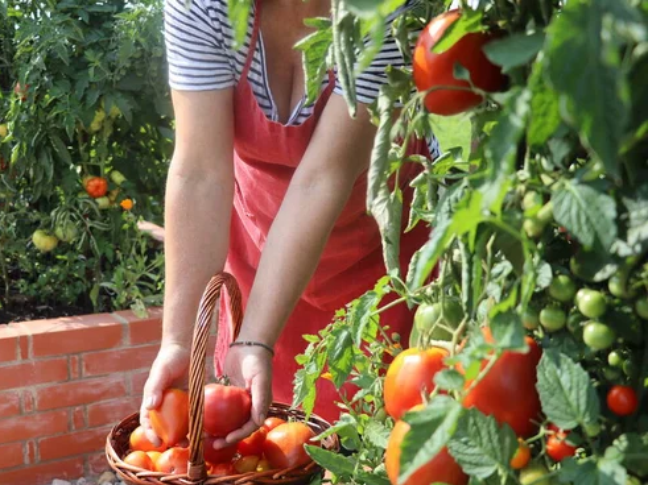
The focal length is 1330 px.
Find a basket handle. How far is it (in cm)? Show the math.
Location: (201, 361)
Opposite edges: (188, 475), (222, 272)
Span in the image = √((222 - 188)² + (475 - 272)²) = 206 px
Actual span ≈ 29.2 cm
Distance = focal length · actual span / span in the image = 1330 · 29.2 / 206 = 188.5 cm
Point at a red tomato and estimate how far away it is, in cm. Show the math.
Location: (510, 389)
Opposite edges: (511, 352), (514, 431)
Span in the image = √((514 - 511)² + (431 - 352)²) = 79 px
Actual span ≈ 7.6 cm
Distance = focal length · actual span / span in the image = 1330 · 7.6 / 79 = 127.9 cm
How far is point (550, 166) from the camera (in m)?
1.23
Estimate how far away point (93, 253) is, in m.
3.67
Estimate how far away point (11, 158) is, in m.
3.44
